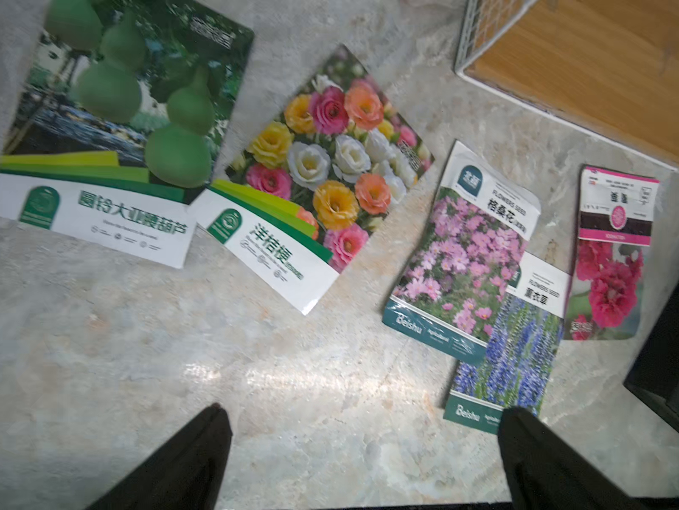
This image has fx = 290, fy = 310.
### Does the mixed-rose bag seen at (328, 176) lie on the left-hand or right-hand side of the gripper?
Left

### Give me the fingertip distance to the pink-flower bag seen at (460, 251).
20.1 cm

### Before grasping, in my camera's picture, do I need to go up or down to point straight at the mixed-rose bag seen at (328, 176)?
Up

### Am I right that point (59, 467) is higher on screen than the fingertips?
Nope

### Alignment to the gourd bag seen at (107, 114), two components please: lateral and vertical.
Left 17.8 cm; up 8.3 cm

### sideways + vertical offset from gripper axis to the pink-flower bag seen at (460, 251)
Right 9.0 cm; down 2.6 cm

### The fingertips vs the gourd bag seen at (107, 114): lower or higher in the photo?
Lower

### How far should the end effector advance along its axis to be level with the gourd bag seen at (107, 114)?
15.7 cm

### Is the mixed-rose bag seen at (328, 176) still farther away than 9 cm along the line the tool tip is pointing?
Yep

